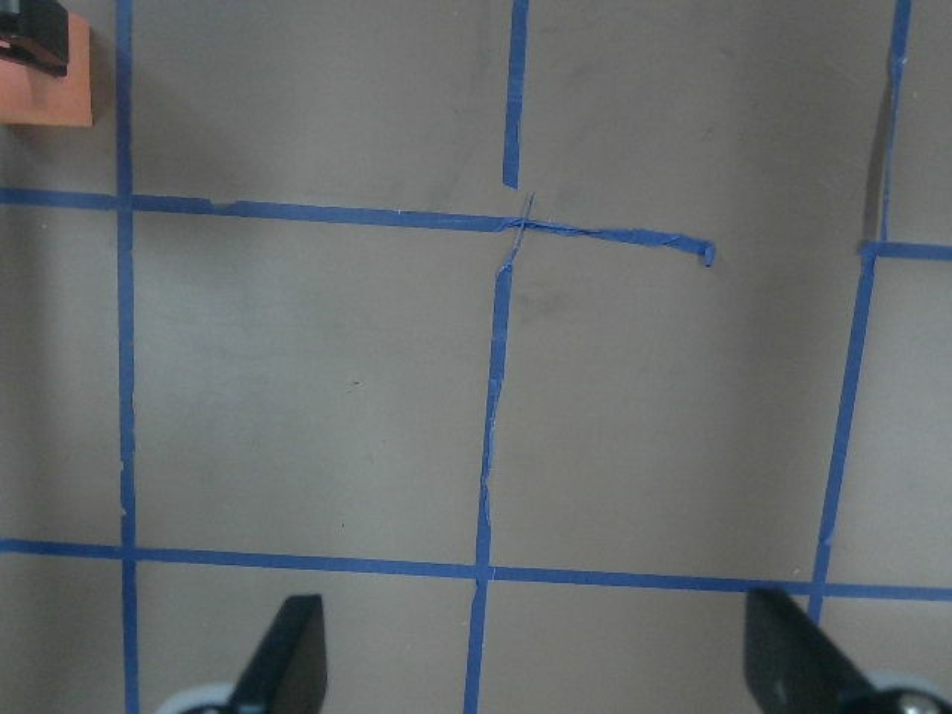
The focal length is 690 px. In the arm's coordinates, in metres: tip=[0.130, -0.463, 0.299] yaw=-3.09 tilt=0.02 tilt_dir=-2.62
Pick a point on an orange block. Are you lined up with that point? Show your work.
Orange block: at (34, 97)
Where the gripper would land: (492, 403)
Error right in the image ≈ -0.249 m
Error up in the image ≈ 0.187 m
Image right, in the arm's axes = (cos(yaw), sin(yaw)) = (cos(-3.09), sin(-3.09)) = (-0.999, -0.052)
Image up, in the arm's axes = (-sin(yaw), cos(yaw)) = (0.052, -0.999)
Move = error right * image right + error up * image up = -0.249 * (-0.999, -0.052) + 0.187 * (0.052, -0.999) = (0.258, -0.174) m
Goal = tip + move = (0.130, -0.463) + (0.258, -0.174) = (0.388, -0.637) m
Distance to move = sqrt(0.258^2 + (-0.174)^2) = 0.311 m
Lined up (within 0.02 m)? 0.311 >= 0.02, so no
